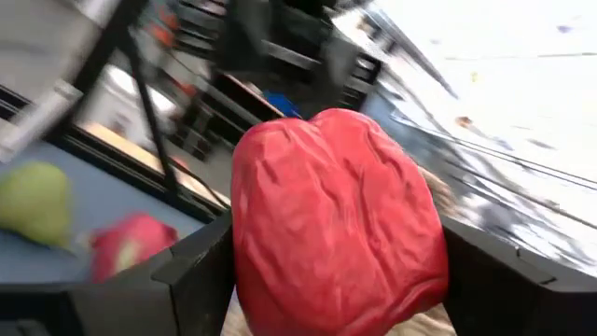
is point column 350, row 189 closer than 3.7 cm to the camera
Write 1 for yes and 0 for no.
0
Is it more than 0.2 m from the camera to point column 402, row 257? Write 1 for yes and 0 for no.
0
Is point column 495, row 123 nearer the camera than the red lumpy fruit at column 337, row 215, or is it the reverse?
The red lumpy fruit at column 337, row 215 is closer to the camera.
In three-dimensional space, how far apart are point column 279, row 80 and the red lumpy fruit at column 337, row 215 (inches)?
Around 7.7 in, point to point.
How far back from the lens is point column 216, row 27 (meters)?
It's roughly 0.234 m from the lens.
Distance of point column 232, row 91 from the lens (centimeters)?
The depth is 354.4 cm.
